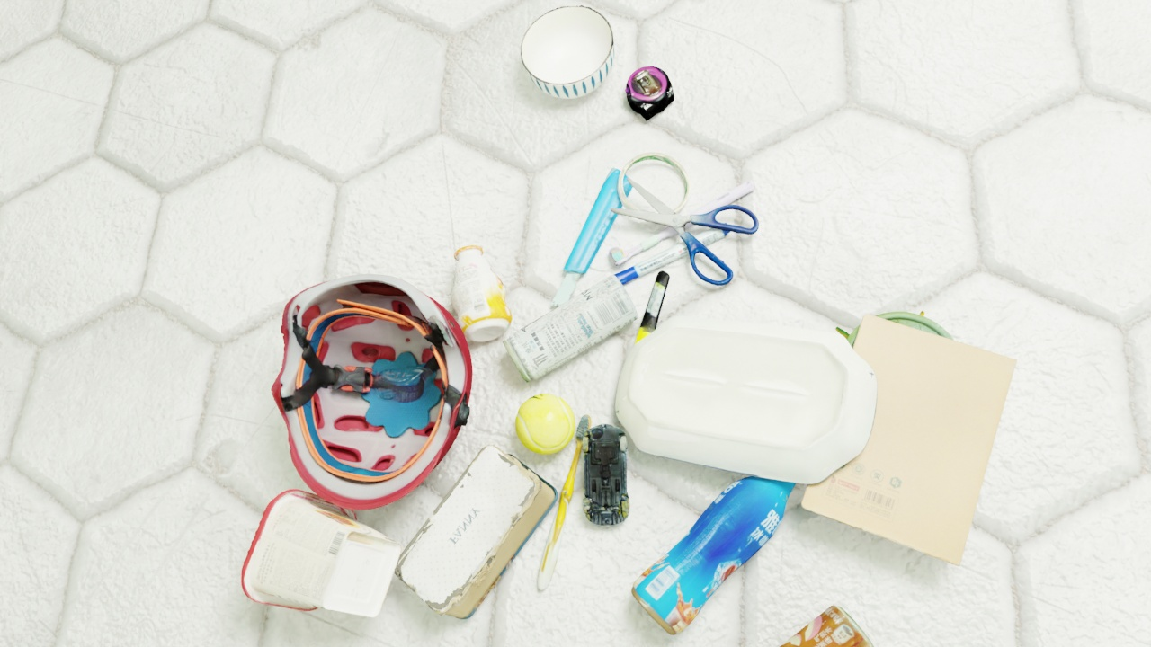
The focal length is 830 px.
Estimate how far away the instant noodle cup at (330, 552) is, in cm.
83.7
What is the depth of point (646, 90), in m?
0.995
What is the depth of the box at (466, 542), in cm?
85.9
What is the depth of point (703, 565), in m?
0.784
